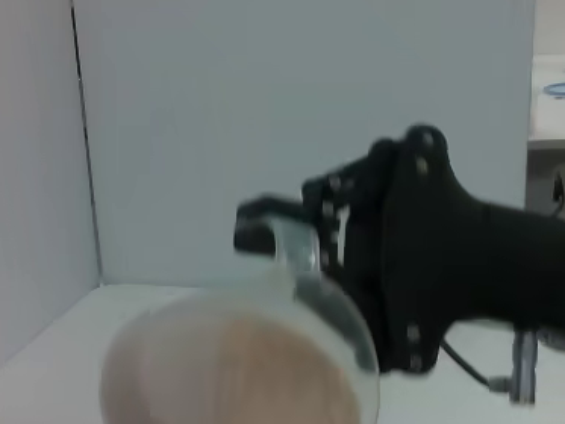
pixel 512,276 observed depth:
15.0 inches
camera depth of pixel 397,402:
25.5 inches
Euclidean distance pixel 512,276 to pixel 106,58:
21.7 inches
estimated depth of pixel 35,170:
30.6 inches
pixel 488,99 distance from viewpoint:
30.6 inches
